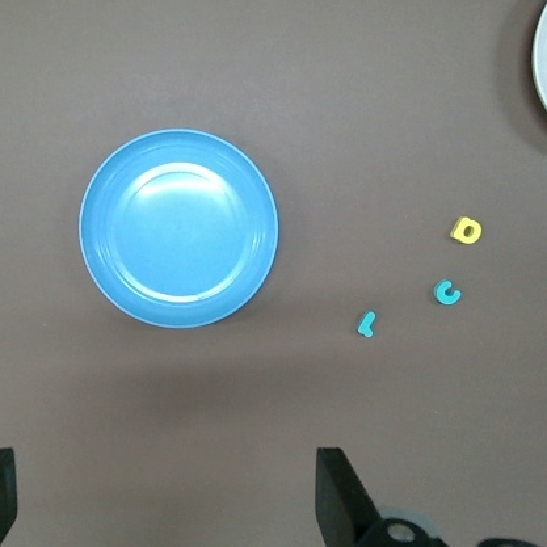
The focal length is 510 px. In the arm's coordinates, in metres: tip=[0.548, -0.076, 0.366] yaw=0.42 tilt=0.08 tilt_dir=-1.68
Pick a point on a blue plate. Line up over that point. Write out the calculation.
Blue plate: pixel (180, 230)
Going straight down, the gripper lands at: (203, 271)
Offset right in the image ≈ -0.023 m
Offset up in the image ≈ 0.043 m
Image right, in the arm's axes = (cos(yaw), sin(yaw)) = (cos(0.42), sin(0.42)) = (0.913, 0.408)
Image up, in the arm's axes = (-sin(yaw), cos(yaw)) = (-0.408, 0.913)
Move = offset right × image right + offset up × image up = -0.023 × (0.913, 0.408) + 0.043 × (-0.408, 0.913) = (-0.039, 0.030) m
Target = tip + move = (0.548, -0.076) + (-0.039, 0.030) = (0.509, -0.046) m
Distance to move = √((-0.039)² + 0.030²) = 0.049 m
Already lined up (within 0.02 m)? 0.049 ≥ 0.02, so no
